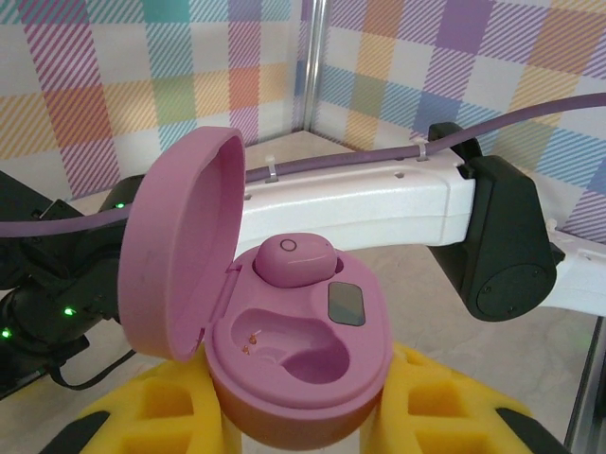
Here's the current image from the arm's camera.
1. If a push sent the lid sliding away from the earbud at 291,260, which direction would it head from the camera's viewpoint, right or left?
[A] left [B] right
A
2. For the lid and the earbud at 291,260 to be equally far from the camera by moving only the earbud at 291,260, should the earbud at 291,260 go toward the camera or away from the camera?
[A] toward the camera [B] away from the camera
A
3. With x increasing rightward, is the step dx from the lid to the image centre positive?
[A] yes [B] no
A
4. If the camera fired its flash, would the earbud at 291,260 catch less of that light than the lid?
[A] yes [B] no
A
